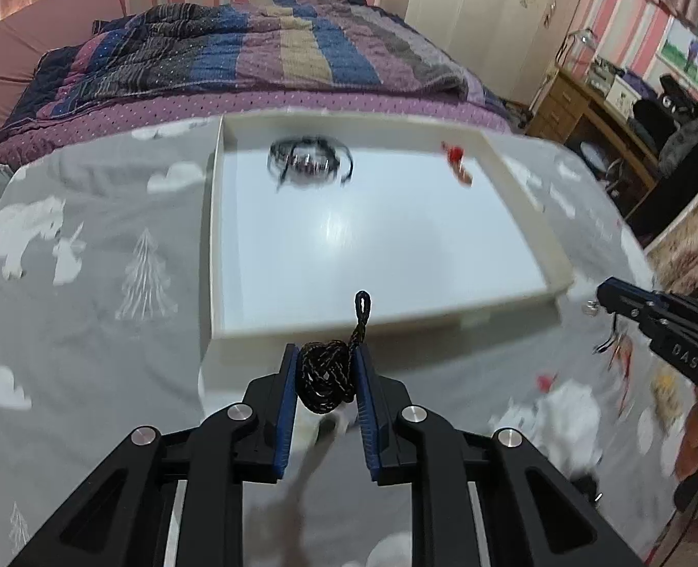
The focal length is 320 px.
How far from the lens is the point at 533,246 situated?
310mm

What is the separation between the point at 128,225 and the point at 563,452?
43.5 centimetres

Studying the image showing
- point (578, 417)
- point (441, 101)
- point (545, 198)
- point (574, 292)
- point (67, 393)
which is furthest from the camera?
point (441, 101)

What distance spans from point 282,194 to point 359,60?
1018 mm

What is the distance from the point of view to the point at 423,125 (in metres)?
0.340

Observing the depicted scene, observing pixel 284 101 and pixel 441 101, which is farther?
pixel 441 101

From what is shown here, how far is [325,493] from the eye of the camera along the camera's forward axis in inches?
6.53

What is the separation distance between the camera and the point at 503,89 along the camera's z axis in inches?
88.22

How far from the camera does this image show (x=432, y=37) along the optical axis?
1.788 meters

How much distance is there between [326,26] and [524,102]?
222.3 cm

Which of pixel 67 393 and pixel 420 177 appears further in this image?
pixel 420 177

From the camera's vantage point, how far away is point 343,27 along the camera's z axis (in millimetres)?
1222

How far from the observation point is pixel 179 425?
0.544ft

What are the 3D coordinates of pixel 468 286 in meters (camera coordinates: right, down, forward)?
(0.106, 0.003, 0.267)

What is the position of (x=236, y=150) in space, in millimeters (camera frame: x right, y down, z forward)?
(-115, -139, 296)

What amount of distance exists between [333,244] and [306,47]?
1.163m

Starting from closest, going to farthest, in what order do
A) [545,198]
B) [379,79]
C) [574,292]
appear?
[574,292] < [545,198] < [379,79]

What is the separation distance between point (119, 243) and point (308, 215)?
169 millimetres

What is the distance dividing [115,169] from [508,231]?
433 millimetres

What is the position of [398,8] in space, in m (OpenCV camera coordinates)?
(0.418, -2.026, 1.676)

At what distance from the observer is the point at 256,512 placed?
15.1cm

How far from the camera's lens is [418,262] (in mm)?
269

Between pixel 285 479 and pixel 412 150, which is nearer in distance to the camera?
pixel 285 479
